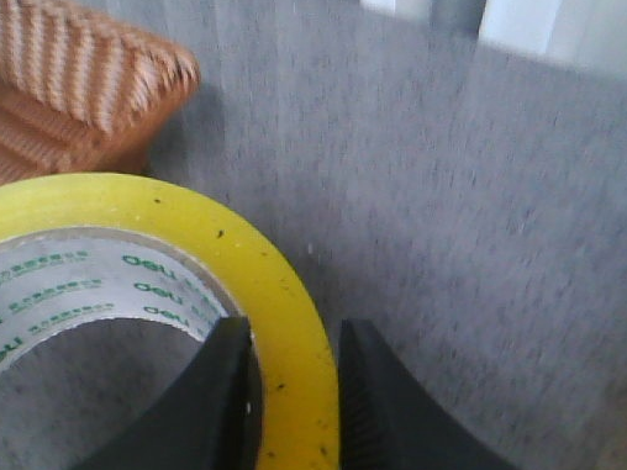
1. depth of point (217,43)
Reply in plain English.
From the viewpoint of this photo, point (217,43) is 452 millimetres away.
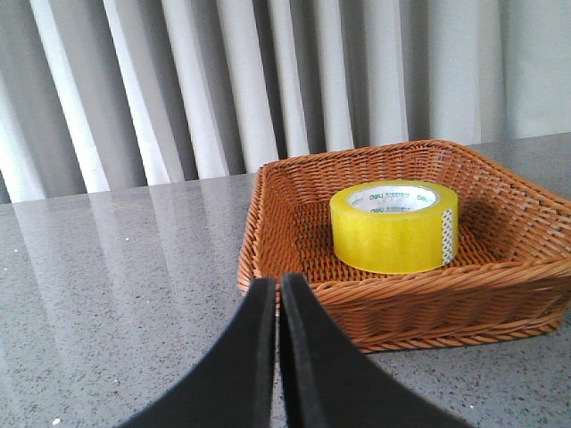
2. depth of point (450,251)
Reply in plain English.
From the viewpoint of this photo, point (450,251) is 367 millimetres away.
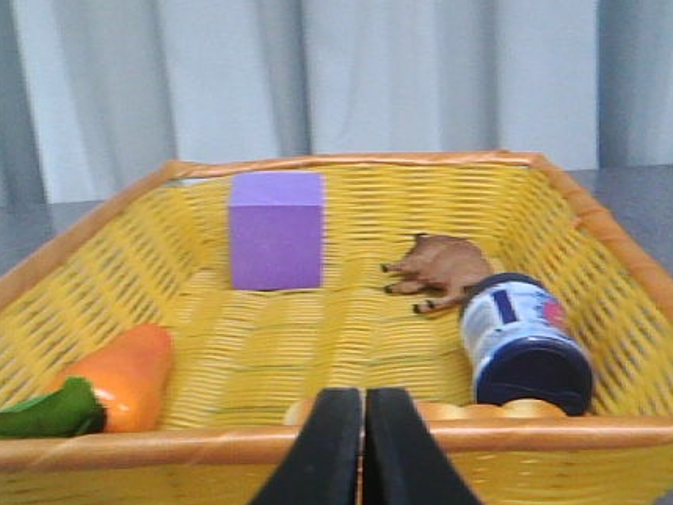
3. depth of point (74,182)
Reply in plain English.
From the viewpoint of this photo, point (74,182) is 790 millimetres away.
